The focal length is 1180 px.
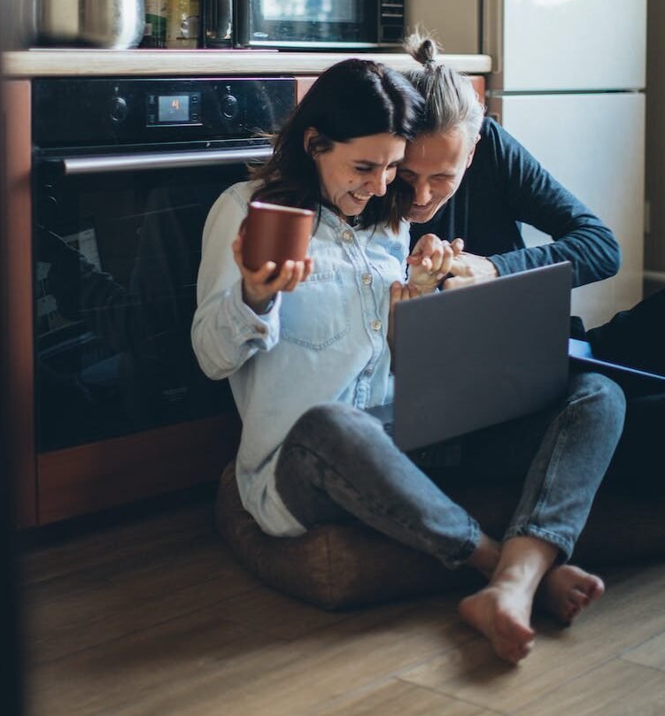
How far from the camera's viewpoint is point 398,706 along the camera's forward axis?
1.37 metres

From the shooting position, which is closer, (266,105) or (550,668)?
(550,668)

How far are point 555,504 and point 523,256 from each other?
508mm

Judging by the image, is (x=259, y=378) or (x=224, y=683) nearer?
(x=224, y=683)

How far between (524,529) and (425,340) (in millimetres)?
302

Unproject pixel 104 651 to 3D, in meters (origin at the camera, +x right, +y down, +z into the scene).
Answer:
(-0.30, 0.38, 1.53)

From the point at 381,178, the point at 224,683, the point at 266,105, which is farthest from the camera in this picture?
the point at 266,105

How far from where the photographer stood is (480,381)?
65.6 inches

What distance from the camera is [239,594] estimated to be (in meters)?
1.73

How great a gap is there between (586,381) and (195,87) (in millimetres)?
782

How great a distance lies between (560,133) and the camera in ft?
8.45

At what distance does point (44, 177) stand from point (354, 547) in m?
0.71

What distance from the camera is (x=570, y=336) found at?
2096mm

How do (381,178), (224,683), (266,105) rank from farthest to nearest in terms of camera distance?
1. (266,105)
2. (381,178)
3. (224,683)

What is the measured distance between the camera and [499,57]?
243 centimetres

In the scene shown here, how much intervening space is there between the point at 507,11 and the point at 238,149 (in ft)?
2.56

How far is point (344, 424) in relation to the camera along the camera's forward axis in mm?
1607

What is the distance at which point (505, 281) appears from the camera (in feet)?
5.40

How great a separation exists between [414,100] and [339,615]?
753 mm

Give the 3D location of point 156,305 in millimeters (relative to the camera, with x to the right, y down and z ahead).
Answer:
(-293, -87, 1965)

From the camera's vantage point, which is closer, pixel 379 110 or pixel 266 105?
pixel 379 110

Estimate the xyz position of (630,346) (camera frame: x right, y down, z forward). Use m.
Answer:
(0.49, -0.02, 1.95)

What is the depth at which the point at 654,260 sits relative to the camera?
309 cm
